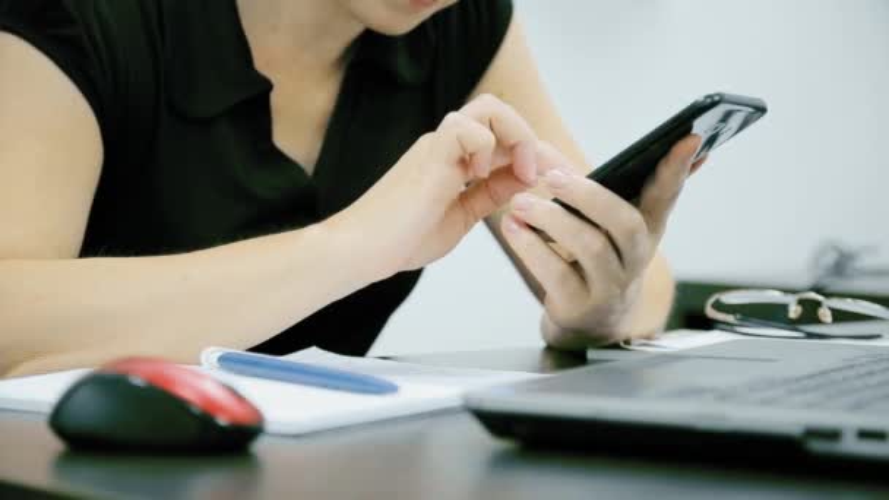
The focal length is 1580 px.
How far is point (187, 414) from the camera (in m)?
0.662
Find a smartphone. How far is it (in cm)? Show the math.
Position in the image: (668, 133)
Endpoints: (562, 205), (756, 98)
Span in the image = √((756 - 562)² + (205 - 98)²) = 222 px
True span ≈ 12.8 cm
Depth = focal length · true span / span in the image = 1580 · 12.8 / 222 = 91.1 cm
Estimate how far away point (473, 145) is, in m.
0.962
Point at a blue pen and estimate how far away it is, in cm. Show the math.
Position in the image: (294, 372)
Endpoints: (201, 355), (396, 389)
Span in the image = √((396 - 201)² + (389 - 355)²) = 198 px
True span ≈ 10.2 cm
Depth = focal length · true span / span in the image = 1580 · 10.2 / 198 = 81.4 cm
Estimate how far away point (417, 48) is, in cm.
127.5
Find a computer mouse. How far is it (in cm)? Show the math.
Position in the image: (154, 410)
Endpoints: (56, 405), (262, 417)
Span in the image = √((262 - 56)² + (417 - 405)²) = 206 px
True span ≈ 8.7 cm
Depth = focal length · true span / span in the image = 1580 · 8.7 / 206 = 66.7 cm
